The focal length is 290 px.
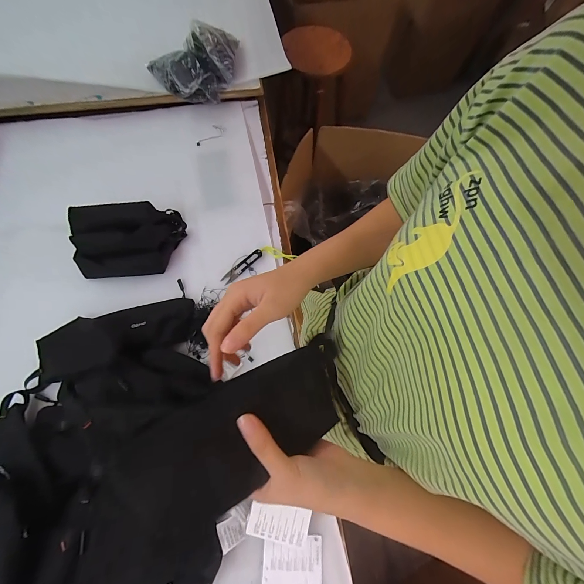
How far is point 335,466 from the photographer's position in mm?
246

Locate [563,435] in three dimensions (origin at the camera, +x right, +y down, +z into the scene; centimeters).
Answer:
(13.9, 7.4, 14.7)

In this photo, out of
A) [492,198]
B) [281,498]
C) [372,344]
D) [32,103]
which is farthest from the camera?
[32,103]

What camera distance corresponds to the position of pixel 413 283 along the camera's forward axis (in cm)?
22.4

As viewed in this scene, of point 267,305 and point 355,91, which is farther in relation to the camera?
point 355,91

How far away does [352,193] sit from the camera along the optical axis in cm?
122.0

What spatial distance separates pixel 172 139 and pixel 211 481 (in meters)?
0.726

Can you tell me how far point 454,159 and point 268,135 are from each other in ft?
1.990

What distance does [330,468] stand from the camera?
0.243m

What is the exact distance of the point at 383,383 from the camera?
0.274 m

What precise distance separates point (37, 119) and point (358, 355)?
934 millimetres

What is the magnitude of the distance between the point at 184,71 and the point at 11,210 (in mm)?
502

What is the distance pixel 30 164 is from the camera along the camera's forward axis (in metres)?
0.667

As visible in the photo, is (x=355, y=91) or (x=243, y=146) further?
(x=355, y=91)

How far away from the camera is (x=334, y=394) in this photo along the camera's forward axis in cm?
36.4

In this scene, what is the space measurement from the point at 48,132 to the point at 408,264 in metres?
0.894

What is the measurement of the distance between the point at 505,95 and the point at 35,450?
725 mm

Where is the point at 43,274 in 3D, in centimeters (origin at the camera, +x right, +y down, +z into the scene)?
(-50.0, -3.6, 57.5)

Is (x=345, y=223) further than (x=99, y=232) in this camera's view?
Yes

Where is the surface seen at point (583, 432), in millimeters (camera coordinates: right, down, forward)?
(144, 69, 141)

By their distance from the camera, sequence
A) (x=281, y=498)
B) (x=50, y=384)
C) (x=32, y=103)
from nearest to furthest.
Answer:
(x=281, y=498)
(x=50, y=384)
(x=32, y=103)

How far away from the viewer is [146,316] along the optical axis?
1.744 feet

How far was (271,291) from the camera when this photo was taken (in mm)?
276
